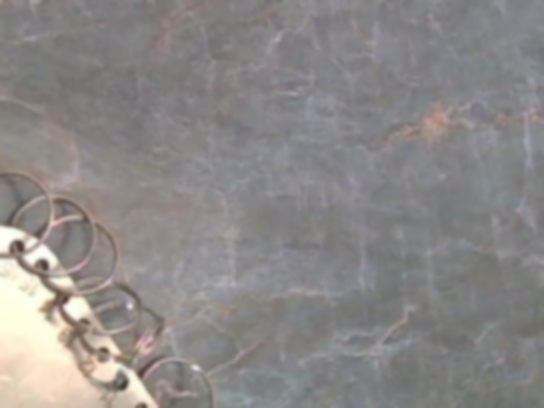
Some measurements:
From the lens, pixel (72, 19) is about 8.7 inches away.
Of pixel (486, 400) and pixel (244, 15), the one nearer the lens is pixel (244, 15).
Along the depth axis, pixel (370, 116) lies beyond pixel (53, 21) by 3.1 inches.
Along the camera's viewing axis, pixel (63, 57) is 8.6 inches out.
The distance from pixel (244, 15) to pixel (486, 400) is 7.0 inches.
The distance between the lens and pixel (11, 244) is 8.1 inches.
